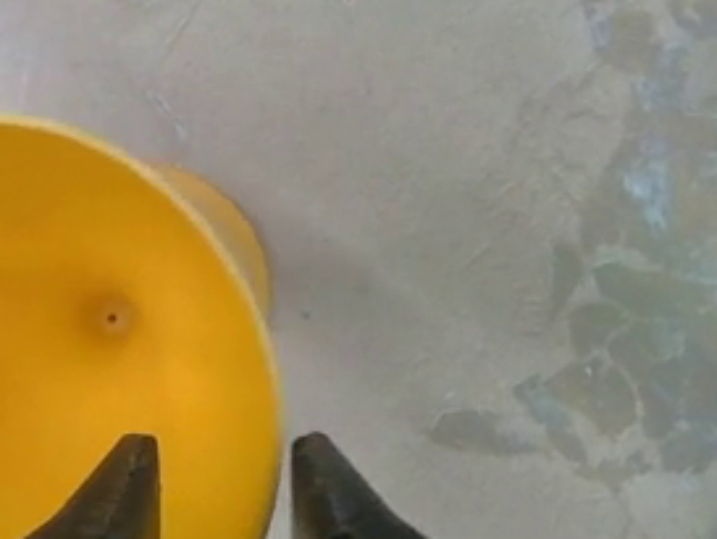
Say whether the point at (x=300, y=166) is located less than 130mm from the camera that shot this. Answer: No
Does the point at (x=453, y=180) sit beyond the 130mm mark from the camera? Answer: Yes
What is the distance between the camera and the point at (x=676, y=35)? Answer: The depth of the point at (x=676, y=35) is 322mm.
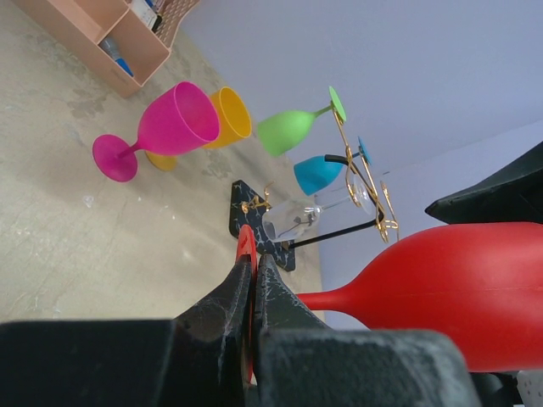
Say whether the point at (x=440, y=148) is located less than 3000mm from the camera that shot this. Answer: Yes
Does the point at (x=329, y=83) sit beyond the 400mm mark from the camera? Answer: Yes
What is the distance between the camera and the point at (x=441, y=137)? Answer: The depth of the point at (x=441, y=137) is 1067mm.
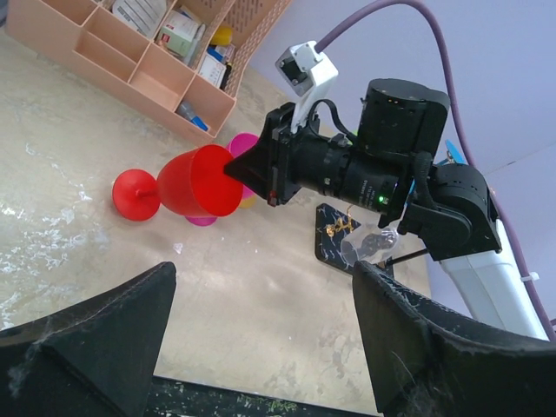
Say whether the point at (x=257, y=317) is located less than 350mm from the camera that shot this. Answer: No
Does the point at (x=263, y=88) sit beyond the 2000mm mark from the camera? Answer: No
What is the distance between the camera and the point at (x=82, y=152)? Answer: The depth of the point at (x=82, y=152) is 482mm.
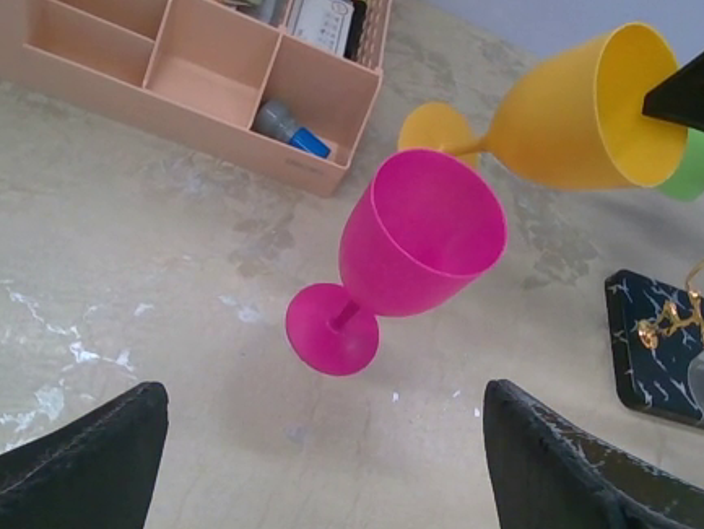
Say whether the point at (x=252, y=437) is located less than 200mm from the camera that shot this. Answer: No
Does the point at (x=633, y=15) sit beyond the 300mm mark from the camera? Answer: Yes
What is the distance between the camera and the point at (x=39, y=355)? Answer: The depth of the point at (x=39, y=355) is 387mm.
